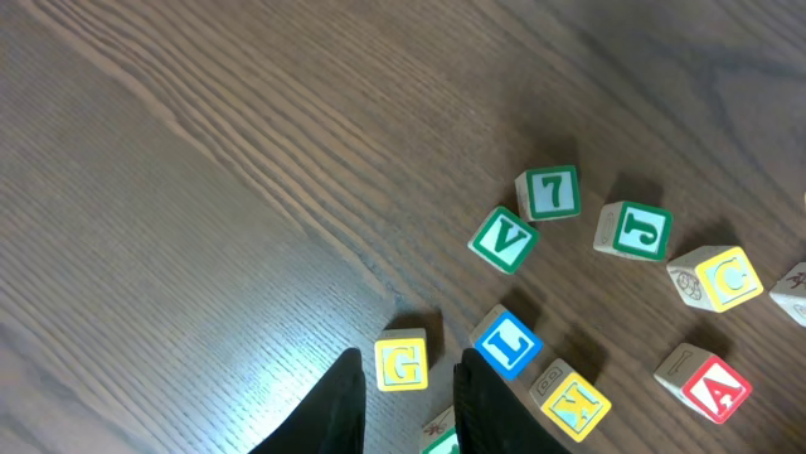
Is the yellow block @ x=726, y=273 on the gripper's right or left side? Right
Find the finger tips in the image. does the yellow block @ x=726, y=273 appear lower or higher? Higher
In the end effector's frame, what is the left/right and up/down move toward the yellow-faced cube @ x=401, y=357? Left 0.2 cm and down 10.4 cm
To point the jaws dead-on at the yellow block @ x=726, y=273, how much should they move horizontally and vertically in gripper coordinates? Right 18.5 cm and down 5.4 cm
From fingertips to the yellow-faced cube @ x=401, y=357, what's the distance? Approximately 15.4 cm
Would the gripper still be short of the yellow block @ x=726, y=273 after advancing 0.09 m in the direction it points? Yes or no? Yes
